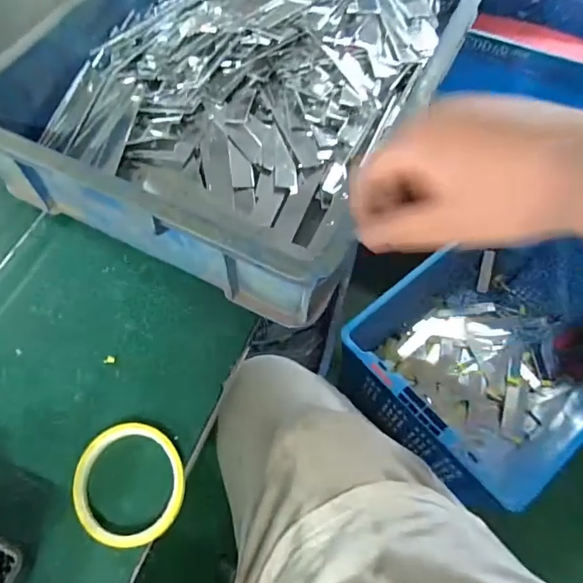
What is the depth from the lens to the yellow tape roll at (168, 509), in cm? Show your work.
Edges: (128, 421), (128, 549)
Real size across the line of sight: about 10.6 cm
Apparent size = 549 - 421 = 128 px
Focal length: about 470 px
Depth = focal length * real size / apparent size = 470 * 10.6 / 128 = 38.9 cm
